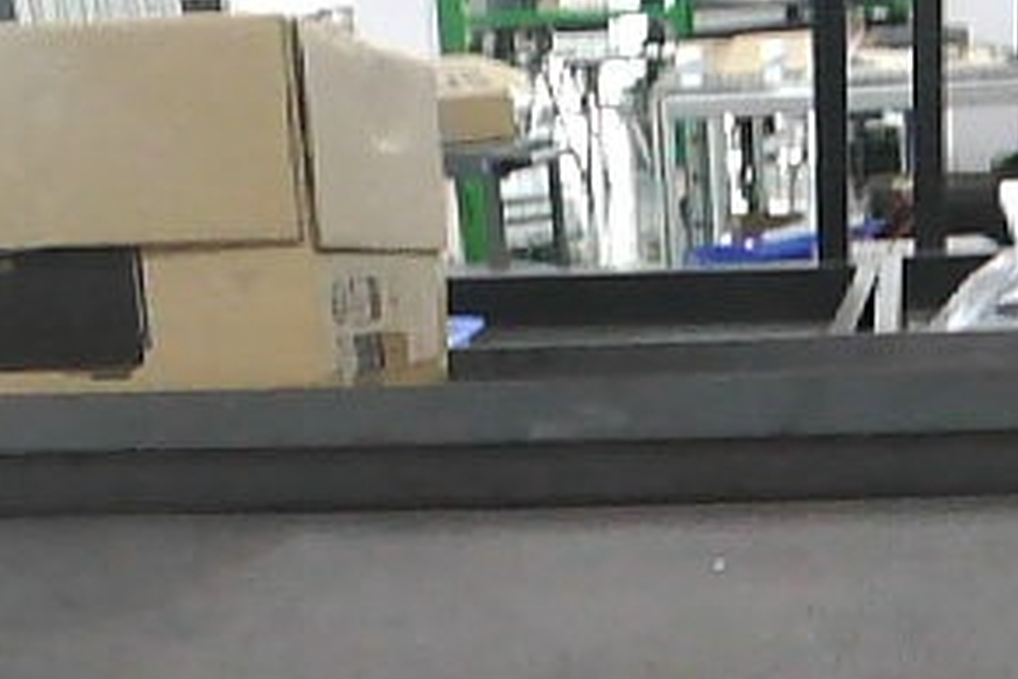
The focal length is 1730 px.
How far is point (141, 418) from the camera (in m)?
1.044
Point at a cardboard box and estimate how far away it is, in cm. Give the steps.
Location: (148, 204)
Opposite edges: (34, 29), (41, 390)
Apparent span = √((41 - 34)² + (390 - 29)²) = 361 px
Actual span ≈ 21.1 cm
Distance = focal length · actual span / apparent span = 1730 · 21.1 / 361 = 101.1 cm
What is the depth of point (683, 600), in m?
0.871
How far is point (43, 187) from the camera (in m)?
1.033
